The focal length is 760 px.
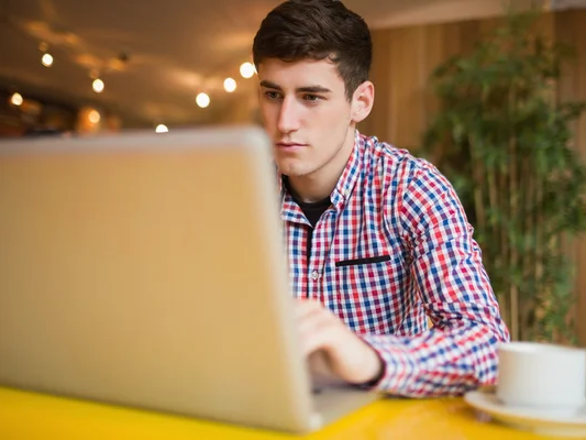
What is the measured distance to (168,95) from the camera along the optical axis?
9.89m

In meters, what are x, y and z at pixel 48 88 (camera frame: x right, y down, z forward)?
(-3.09, -1.66, 9.65)

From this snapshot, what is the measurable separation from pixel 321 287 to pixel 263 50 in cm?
54

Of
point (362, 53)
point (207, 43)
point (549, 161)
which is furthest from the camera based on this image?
point (207, 43)

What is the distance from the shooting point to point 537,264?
4.10m

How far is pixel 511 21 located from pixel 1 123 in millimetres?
7412

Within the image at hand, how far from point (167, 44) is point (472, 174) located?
3.95 meters

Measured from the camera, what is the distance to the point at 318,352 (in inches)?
35.2

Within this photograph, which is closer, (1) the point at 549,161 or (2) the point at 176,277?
(2) the point at 176,277

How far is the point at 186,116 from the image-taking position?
1169 cm

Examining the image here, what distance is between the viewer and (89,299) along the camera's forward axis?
76 centimetres

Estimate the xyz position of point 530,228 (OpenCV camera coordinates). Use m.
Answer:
(1.28, 0.04, 4.08)

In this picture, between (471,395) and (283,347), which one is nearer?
(283,347)

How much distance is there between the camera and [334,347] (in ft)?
2.81

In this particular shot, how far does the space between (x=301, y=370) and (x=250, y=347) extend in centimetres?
5

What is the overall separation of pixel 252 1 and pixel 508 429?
5.25m

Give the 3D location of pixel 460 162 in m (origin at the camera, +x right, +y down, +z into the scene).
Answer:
(0.97, -0.33, 4.38)

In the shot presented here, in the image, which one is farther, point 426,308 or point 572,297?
point 572,297

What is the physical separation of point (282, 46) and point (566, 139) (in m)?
2.67

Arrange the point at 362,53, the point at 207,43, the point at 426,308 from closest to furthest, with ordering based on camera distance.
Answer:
the point at 426,308
the point at 362,53
the point at 207,43

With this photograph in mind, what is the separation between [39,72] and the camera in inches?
346

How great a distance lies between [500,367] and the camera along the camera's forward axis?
0.86 meters

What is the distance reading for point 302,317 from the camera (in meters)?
0.84
